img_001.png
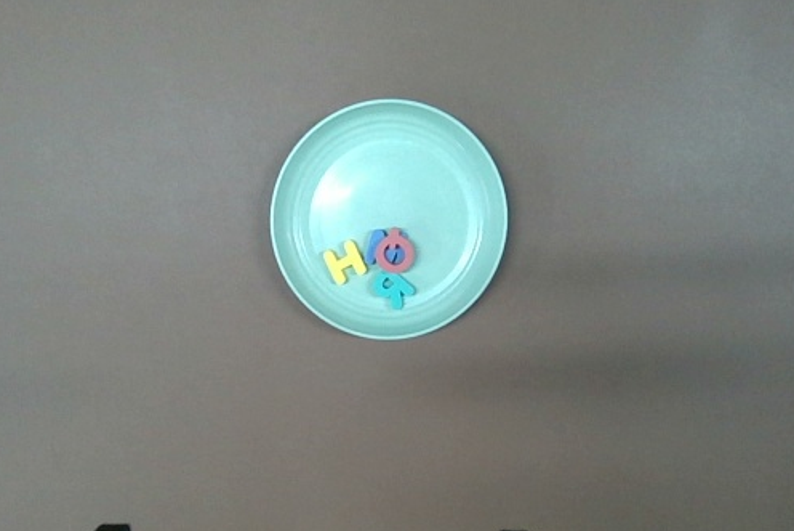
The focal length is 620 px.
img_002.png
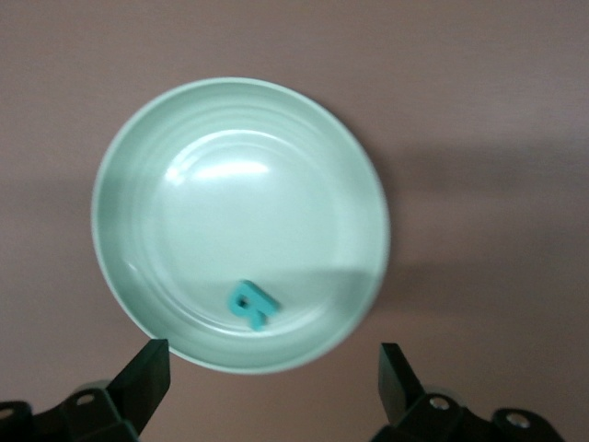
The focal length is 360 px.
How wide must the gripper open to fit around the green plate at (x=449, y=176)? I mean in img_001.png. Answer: 20.1 centimetres.
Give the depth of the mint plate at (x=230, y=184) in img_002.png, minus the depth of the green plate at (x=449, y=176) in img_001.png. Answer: -28.0 centimetres.
